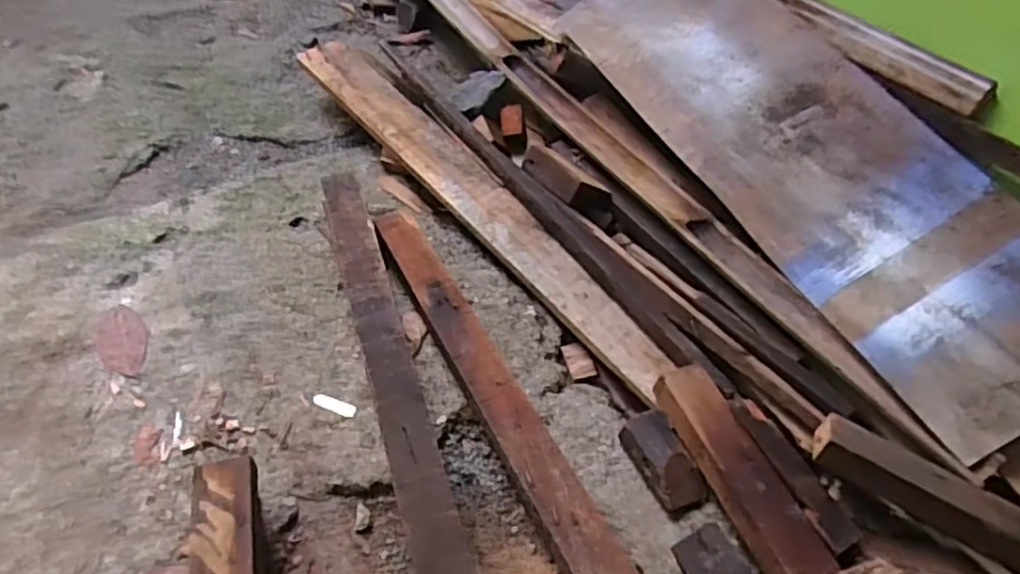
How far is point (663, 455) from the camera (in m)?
0.83
